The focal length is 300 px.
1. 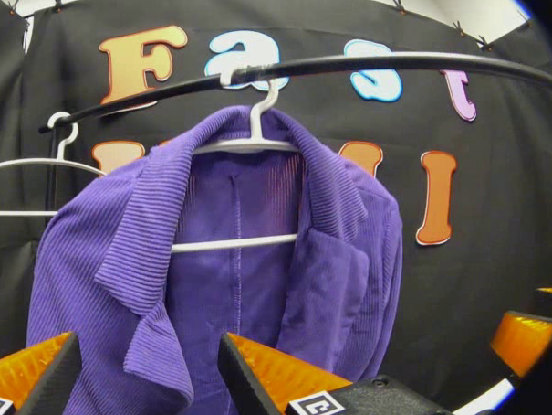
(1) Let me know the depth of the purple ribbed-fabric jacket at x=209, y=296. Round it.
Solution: 26 cm
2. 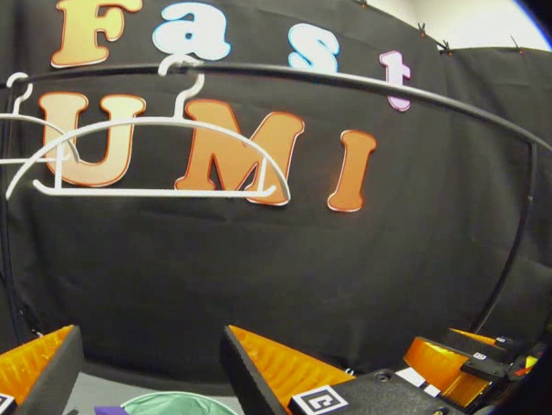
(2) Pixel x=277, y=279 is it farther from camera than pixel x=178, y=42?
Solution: Yes
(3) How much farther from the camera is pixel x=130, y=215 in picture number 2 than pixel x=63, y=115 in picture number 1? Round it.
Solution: 39 cm
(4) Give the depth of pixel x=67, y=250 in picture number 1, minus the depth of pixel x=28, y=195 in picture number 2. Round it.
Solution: -47 cm
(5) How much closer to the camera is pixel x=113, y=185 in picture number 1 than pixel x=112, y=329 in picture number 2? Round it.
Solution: 66 cm
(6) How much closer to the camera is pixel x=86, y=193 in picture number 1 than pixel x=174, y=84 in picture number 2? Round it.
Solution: 48 cm
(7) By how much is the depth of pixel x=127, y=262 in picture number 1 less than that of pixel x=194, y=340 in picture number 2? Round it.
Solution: 78 cm
